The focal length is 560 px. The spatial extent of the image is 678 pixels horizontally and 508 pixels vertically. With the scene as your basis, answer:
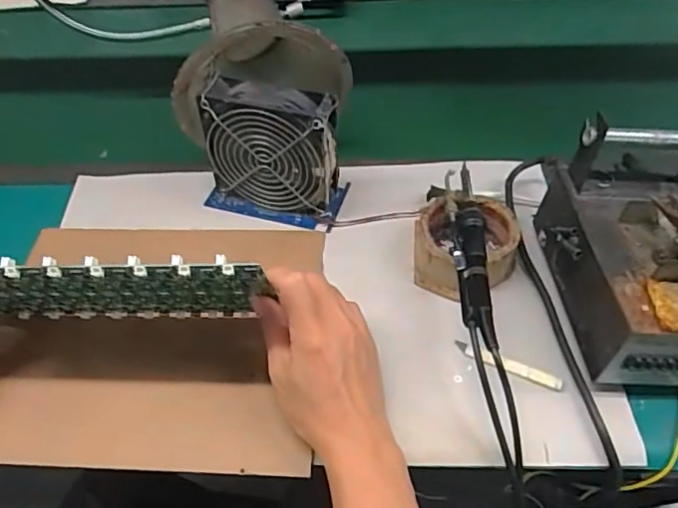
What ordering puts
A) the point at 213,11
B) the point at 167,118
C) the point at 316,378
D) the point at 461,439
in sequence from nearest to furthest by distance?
the point at 316,378, the point at 461,439, the point at 213,11, the point at 167,118

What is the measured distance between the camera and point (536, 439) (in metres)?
0.408

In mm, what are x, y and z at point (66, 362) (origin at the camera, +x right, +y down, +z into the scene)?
(-225, 89, 447)

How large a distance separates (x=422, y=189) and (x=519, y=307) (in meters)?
0.158

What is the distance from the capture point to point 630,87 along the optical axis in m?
0.708

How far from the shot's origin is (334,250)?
53.2 centimetres

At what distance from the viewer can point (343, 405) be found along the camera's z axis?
1.198ft

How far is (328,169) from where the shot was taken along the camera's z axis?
0.509m

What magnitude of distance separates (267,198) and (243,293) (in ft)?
0.547

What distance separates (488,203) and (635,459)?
0.231 m

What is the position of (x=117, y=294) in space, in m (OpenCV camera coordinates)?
(-0.164, 0.030, 0.402)

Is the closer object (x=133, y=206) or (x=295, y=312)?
(x=295, y=312)

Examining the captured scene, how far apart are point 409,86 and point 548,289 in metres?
0.346

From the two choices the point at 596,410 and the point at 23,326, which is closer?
the point at 596,410

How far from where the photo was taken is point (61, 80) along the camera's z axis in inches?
29.52

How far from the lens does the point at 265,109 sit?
0.474 m

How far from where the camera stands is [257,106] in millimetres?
475

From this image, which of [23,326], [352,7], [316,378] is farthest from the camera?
[352,7]

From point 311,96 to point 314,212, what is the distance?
0.372ft

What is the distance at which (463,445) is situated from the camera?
0.405 meters

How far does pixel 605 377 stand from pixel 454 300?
0.130 meters

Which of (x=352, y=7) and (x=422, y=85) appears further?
(x=352, y=7)

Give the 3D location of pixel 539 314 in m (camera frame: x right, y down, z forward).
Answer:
(0.169, 0.051, 0.477)
